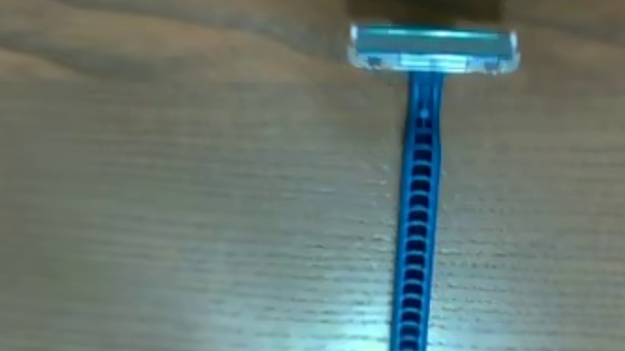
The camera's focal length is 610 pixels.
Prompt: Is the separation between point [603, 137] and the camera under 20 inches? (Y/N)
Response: Y

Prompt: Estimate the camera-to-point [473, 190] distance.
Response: About 7.0 inches

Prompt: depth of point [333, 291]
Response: About 7.4 inches

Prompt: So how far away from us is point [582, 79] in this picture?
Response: About 6.7 inches

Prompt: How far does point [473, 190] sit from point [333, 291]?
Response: About 2.1 inches

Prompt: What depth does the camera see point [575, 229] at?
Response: About 7.0 inches

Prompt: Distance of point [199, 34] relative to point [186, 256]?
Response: About 2.6 inches

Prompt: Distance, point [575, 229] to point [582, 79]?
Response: About 1.7 inches

